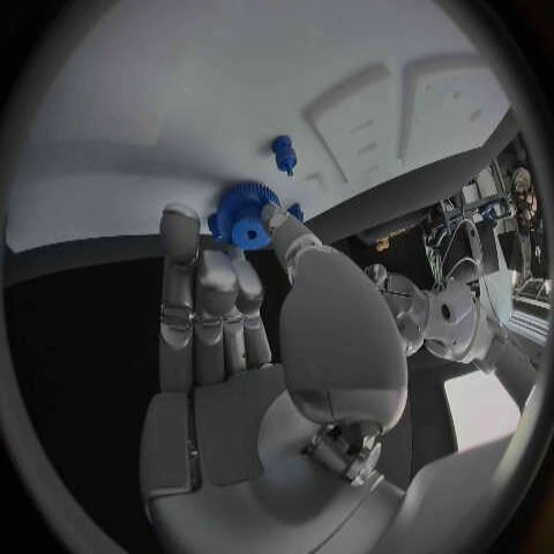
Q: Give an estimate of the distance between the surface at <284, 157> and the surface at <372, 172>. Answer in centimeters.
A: Around 11.8 cm, point to point.
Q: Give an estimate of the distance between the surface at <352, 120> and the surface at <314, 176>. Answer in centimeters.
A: Around 6.6 cm, point to point.
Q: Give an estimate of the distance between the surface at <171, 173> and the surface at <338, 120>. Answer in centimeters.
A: Around 10.7 cm, point to point.
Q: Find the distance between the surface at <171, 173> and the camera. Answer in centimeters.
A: It's roughly 8.0 cm from the lens.
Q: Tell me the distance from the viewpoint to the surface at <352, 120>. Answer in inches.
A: It's roughly 2.7 in from the lens.
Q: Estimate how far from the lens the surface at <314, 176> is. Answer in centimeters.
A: That's 13.4 cm.
